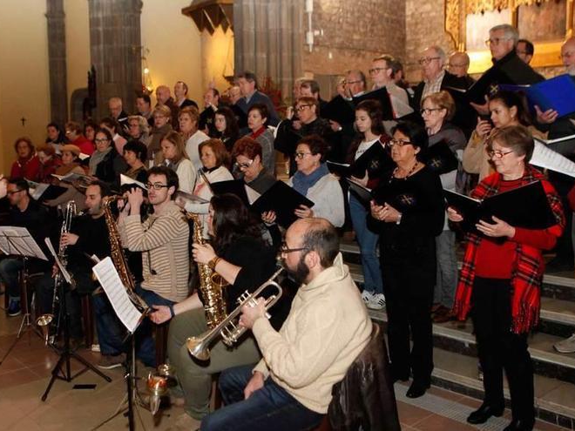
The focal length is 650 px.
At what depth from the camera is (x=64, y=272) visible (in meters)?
4.61

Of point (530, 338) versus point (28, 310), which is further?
point (28, 310)

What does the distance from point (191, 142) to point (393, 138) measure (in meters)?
3.20

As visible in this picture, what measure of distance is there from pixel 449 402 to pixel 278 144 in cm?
311

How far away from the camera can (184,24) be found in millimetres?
15240

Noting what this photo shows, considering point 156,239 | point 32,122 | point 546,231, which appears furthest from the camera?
point 32,122

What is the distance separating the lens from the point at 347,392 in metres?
2.76

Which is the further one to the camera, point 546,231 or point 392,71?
point 392,71

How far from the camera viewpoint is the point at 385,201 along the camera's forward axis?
14.2 feet

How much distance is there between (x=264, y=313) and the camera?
3.02m

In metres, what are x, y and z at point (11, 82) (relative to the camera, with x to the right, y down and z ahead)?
(-5.76, -2.78, 13.40)

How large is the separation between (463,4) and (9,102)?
31.9 feet

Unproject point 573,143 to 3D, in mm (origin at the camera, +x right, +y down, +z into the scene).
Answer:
(1693, -428, 3937)

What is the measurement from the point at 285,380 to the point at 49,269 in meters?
4.06

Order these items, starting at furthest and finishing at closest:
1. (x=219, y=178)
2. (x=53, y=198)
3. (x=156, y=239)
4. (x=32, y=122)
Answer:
(x=32, y=122), (x=53, y=198), (x=219, y=178), (x=156, y=239)

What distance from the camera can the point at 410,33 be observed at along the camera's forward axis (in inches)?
616

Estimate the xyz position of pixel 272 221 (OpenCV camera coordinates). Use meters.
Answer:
(-0.12, 0.05, 4.95)

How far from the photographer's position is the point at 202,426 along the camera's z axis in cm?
304

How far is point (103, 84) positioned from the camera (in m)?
13.1

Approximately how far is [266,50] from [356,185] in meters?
6.82

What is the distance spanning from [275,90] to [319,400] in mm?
8271

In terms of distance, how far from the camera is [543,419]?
4.08 meters
